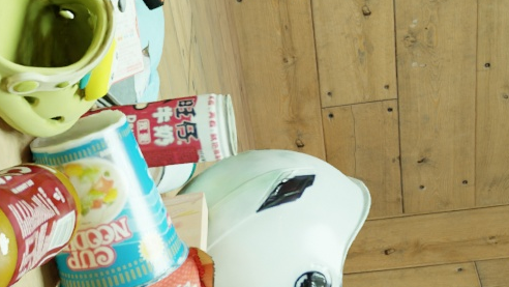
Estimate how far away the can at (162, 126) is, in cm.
76.0
